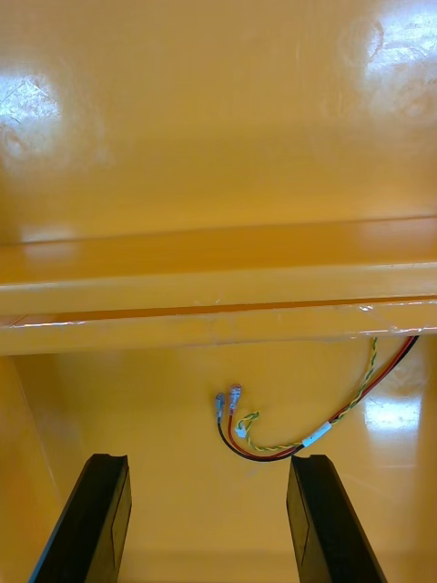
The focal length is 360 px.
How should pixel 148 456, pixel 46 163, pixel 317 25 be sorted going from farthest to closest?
pixel 148 456
pixel 46 163
pixel 317 25

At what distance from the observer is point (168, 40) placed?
0.173m

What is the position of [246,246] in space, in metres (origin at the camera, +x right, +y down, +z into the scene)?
(0.017, -0.022, 0.173)

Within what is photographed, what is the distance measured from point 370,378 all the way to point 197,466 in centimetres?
13.9

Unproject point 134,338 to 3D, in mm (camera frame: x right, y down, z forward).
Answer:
(-33, 20, 153)

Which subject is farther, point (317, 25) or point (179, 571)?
point (179, 571)

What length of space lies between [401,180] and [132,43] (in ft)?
0.503

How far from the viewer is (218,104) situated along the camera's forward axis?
18.1 cm

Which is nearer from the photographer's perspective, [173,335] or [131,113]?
[173,335]

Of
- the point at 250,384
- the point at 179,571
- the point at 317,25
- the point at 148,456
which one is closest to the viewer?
the point at 317,25

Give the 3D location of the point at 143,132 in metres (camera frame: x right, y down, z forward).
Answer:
(-0.035, -0.083, 0.188)

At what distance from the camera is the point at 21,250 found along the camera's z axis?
0.202 metres

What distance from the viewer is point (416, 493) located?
26.0cm

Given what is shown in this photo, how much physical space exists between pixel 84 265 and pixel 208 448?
16.4 centimetres

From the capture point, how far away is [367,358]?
0.740 feet

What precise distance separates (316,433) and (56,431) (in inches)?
7.31

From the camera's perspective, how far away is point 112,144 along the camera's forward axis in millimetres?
192

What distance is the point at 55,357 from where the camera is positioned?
0.787 feet

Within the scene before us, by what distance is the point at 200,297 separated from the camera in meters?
0.147

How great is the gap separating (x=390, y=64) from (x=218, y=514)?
314 mm

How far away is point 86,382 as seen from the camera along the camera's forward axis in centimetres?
24.4

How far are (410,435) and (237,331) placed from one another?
0.178 metres
